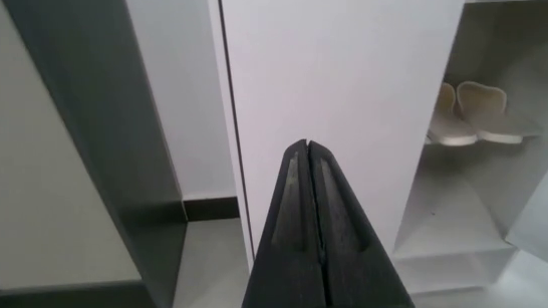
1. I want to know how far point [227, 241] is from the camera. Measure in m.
0.937 metres.
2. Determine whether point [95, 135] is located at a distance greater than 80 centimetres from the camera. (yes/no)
No.
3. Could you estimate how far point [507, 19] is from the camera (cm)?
68.4 centimetres.
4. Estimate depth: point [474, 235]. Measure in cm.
70.9 centimetres.
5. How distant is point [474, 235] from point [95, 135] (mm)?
779 millimetres.
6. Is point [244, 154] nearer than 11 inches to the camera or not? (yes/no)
No.
